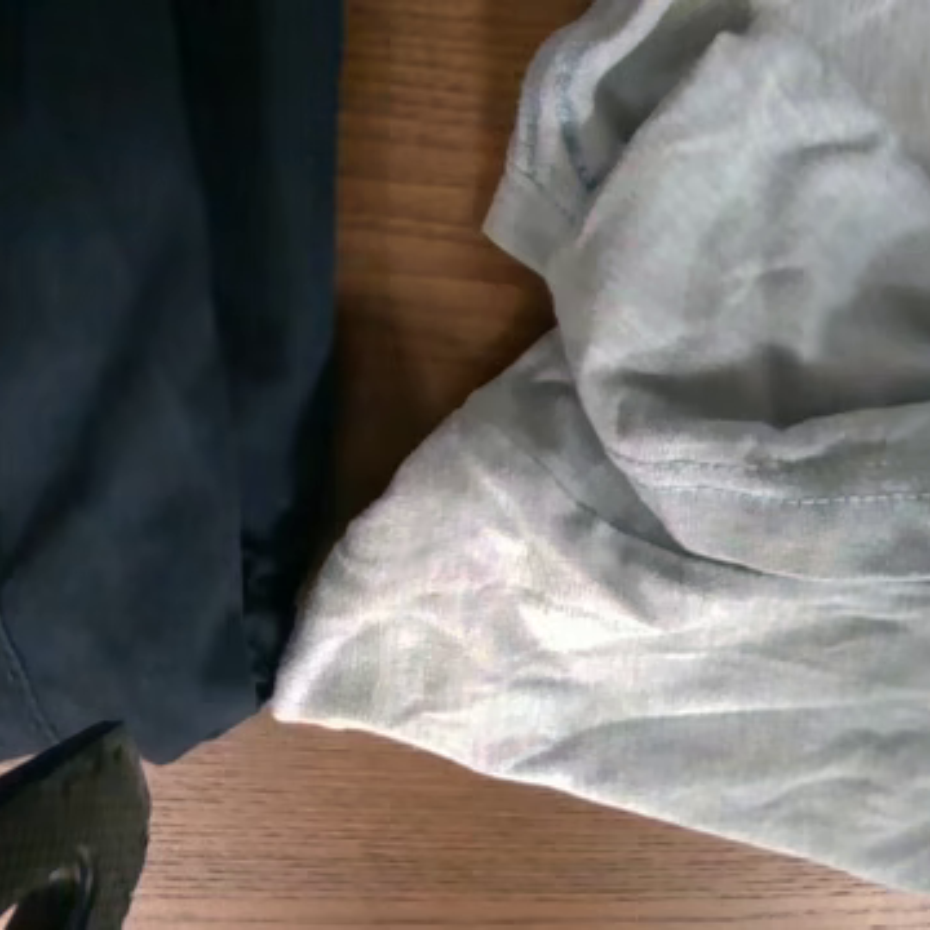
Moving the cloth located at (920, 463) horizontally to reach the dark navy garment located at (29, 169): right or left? left
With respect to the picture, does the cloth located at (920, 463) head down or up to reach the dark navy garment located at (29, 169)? up
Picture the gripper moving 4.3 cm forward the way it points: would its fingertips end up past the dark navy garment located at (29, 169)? No
